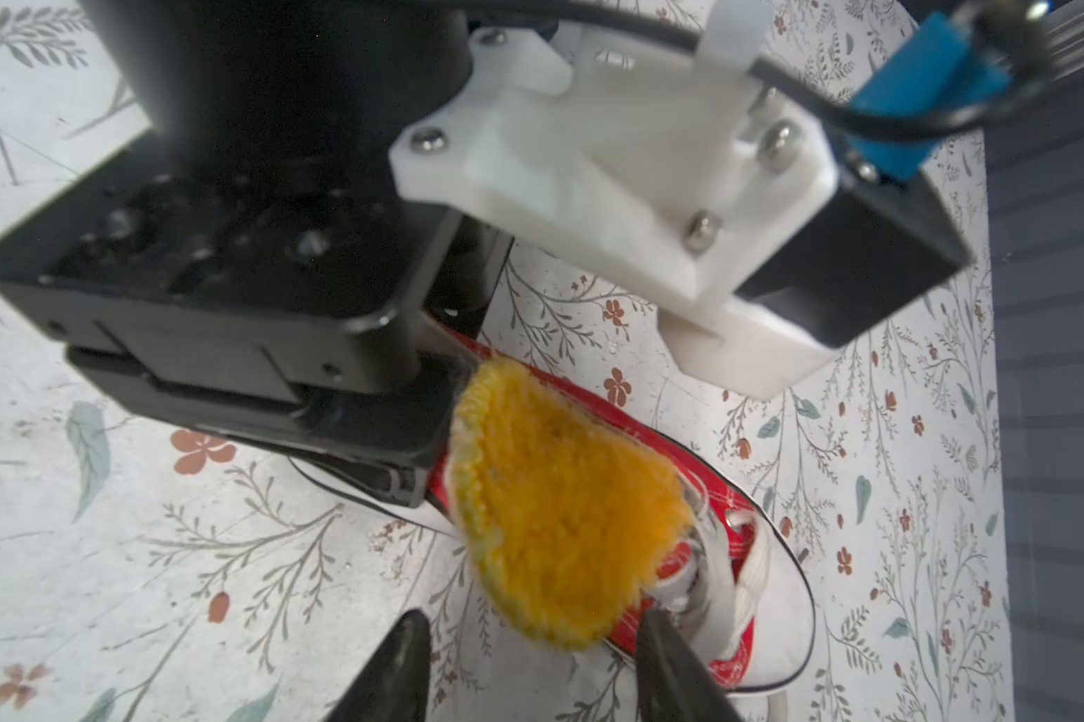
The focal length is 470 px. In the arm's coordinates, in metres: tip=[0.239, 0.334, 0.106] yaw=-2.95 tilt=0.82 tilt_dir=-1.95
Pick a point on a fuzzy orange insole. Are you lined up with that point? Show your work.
Fuzzy orange insole: at (565, 527)
Going straight down, the gripper lands at: (414, 563)
Offset right in the image ≈ -0.003 m
Offset up in the image ≈ 0.022 m
Image right, in the arm's axes = (cos(yaw), sin(yaw)) = (cos(-2.95), sin(-2.95)) = (-0.982, -0.190)
Image up, in the arm's axes = (-sin(yaw), cos(yaw)) = (0.190, -0.982)
Move = offset right × image right + offset up × image up = -0.003 × (-0.982, -0.190) + 0.022 × (0.190, -0.982) = (0.007, -0.021) m
Goal = tip + move = (0.239, 0.334) + (0.007, -0.021) = (0.246, 0.313) m
Distance to move = √(0.007² + (-0.021)²) = 0.022 m
Lined up (within 0.02 m)? 0.022 ≥ 0.02, so no
